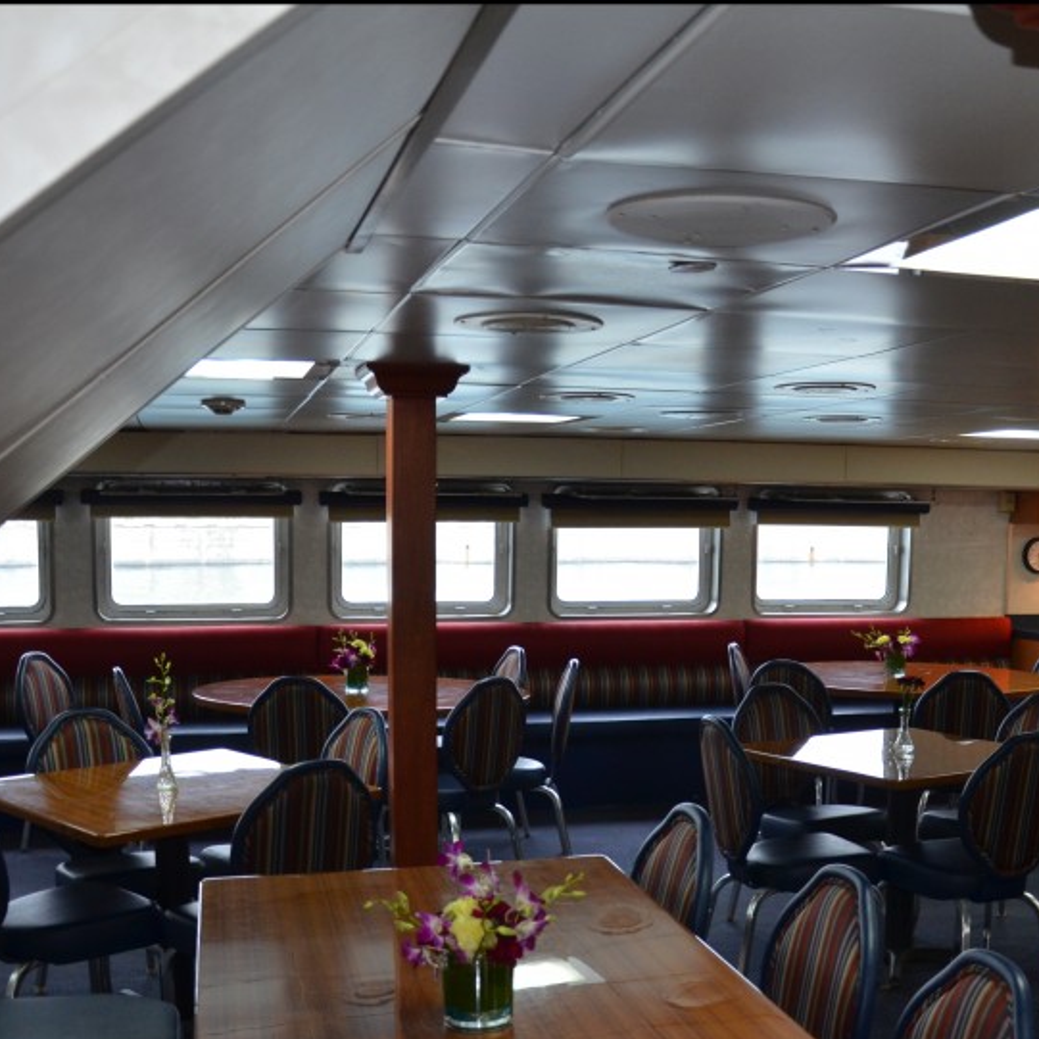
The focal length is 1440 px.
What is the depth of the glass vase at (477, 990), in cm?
264.6
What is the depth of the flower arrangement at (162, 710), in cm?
511.5
